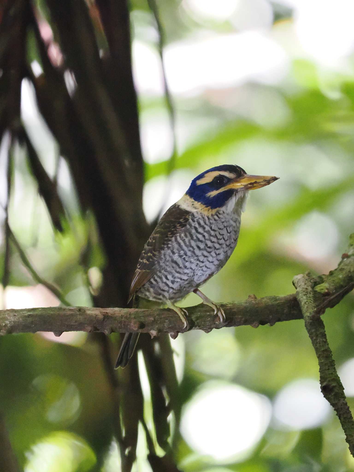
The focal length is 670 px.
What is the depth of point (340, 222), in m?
0.776
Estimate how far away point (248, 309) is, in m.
0.540
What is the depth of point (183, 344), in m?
0.733
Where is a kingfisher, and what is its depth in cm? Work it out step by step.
Position in the image: (193, 243)
Opposite edges: (115, 367), (240, 167)
Size in the image = √((240 - 115)² + (367 - 167)²) = 236 px
True size ≈ 20.3 cm
Distance = focal length · true size / size in the image = 670 · 20.3 / 236 = 57.6 cm
